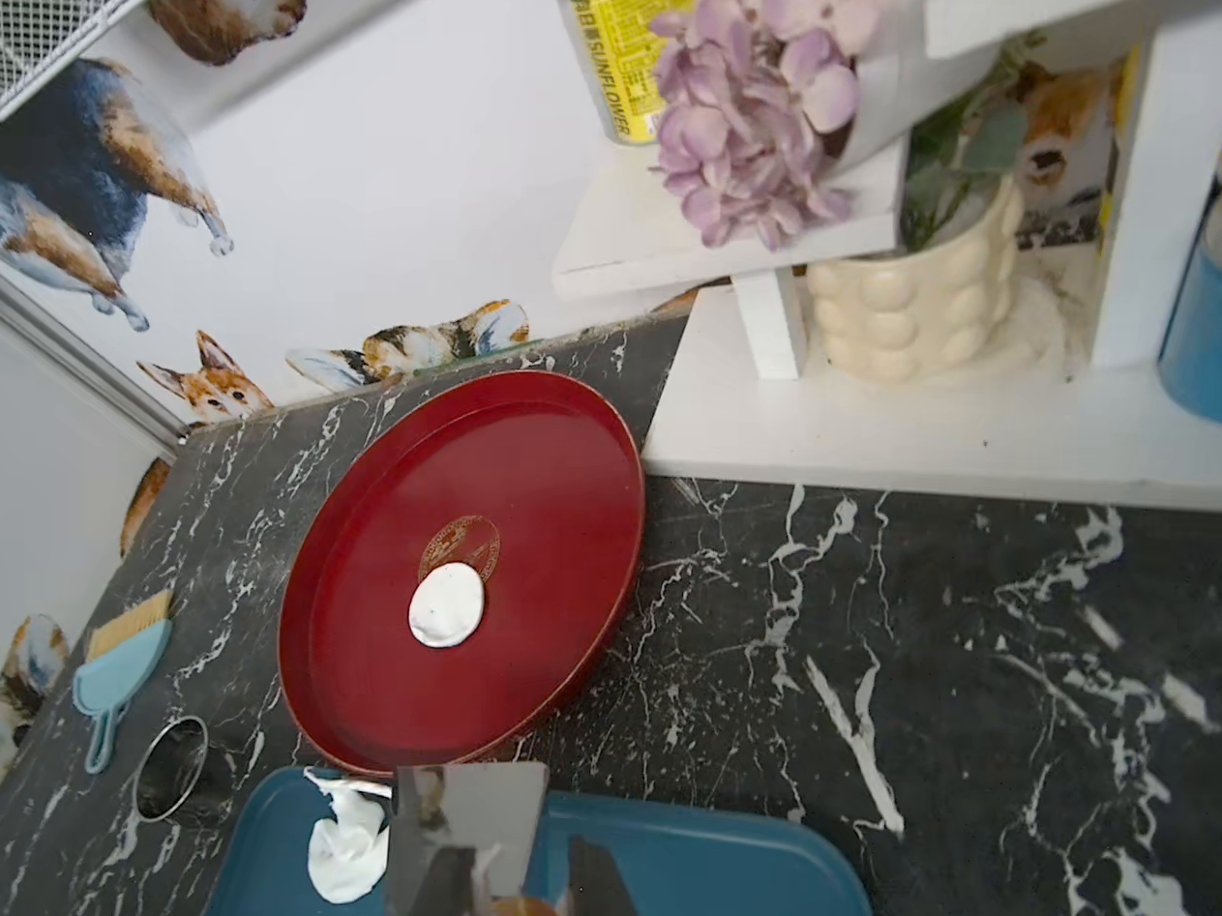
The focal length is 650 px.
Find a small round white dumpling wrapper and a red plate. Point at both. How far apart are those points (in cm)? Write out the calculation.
Small round white dumpling wrapper: at (451, 594), depth ≈ 47.4 cm
Red plate: at (503, 478), depth ≈ 51.7 cm
Difference across the image ≈ 8.9 cm
Depth difference = 51.7 − 47.4 = 4.3 cm
Straight-line distance = √(difference across the image² + depth difference²) = √(8.9² + 4.3²) = 9.9 cm
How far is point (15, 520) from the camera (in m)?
0.741
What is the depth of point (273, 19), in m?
0.446
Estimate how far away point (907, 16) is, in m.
0.212
